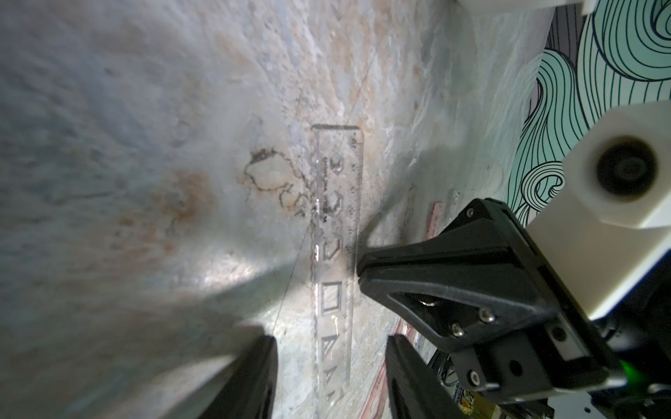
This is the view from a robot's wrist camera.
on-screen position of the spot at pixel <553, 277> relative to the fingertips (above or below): above
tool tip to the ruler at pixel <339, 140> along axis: 0.043 meters
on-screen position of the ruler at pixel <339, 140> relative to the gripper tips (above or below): above
